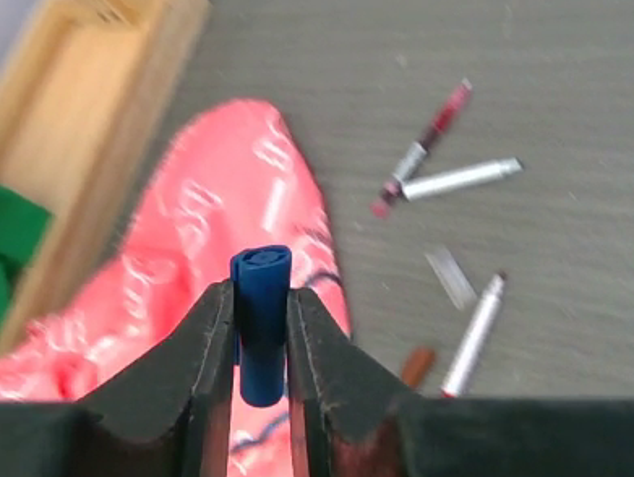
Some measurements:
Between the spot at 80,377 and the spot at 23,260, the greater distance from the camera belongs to the spot at 23,260.
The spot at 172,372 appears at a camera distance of 9.1cm.
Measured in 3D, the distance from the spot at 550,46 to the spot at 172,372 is 44.3cm.
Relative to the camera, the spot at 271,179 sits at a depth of 48.6cm.
